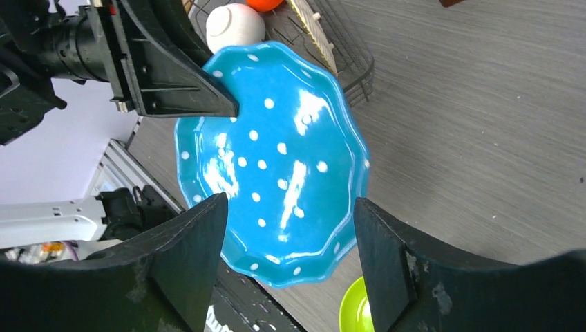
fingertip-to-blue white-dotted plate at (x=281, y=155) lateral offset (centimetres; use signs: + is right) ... -0.8
